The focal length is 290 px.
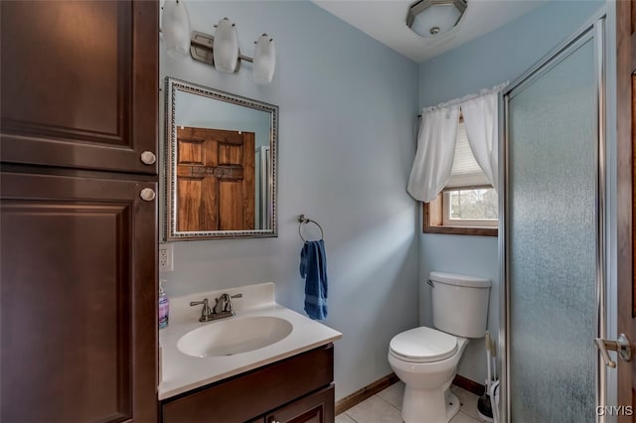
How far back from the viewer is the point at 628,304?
66 centimetres

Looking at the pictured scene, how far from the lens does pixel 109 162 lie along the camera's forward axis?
68cm

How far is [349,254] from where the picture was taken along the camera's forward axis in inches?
75.6

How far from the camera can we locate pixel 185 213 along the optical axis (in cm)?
131

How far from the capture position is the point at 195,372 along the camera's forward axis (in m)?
0.88

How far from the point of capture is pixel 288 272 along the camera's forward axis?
64.6 inches

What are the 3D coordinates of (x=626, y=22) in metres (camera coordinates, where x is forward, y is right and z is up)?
(0.67, 0.70, 0.43)

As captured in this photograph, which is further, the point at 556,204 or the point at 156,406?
the point at 556,204

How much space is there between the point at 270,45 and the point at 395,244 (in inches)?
60.9

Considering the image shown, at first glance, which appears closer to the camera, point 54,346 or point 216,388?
point 54,346

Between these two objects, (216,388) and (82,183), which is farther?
(216,388)

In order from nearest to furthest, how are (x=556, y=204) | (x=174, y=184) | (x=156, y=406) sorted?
(x=156, y=406)
(x=556, y=204)
(x=174, y=184)

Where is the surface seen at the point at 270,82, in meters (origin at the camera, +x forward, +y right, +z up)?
(1.56, -0.25, 0.69)

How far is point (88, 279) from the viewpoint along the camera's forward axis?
0.66 meters

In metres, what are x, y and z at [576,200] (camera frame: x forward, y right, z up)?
(0.95, 0.84, 0.04)

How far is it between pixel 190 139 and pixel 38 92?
73cm

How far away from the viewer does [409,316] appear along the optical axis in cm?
232

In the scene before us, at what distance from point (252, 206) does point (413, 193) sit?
135cm

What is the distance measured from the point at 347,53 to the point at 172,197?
1.43 meters

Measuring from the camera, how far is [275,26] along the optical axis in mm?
1589

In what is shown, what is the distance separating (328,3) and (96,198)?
1.72 metres

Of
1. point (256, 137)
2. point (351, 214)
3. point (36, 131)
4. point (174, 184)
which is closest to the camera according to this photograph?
point (36, 131)

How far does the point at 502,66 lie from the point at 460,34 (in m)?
0.37
